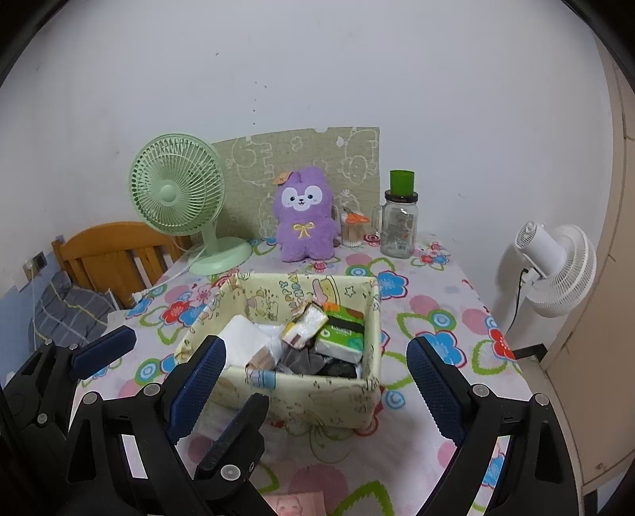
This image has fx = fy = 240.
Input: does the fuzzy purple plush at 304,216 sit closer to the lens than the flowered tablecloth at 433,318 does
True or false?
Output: false
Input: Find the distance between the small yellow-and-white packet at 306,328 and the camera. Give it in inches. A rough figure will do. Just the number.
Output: 10
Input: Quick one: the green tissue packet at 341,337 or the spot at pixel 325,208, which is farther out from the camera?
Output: spot at pixel 325,208
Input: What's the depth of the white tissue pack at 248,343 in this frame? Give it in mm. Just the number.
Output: 266
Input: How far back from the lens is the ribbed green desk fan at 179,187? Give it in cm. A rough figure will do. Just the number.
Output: 37
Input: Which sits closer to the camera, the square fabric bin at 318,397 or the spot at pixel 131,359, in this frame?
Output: square fabric bin at 318,397
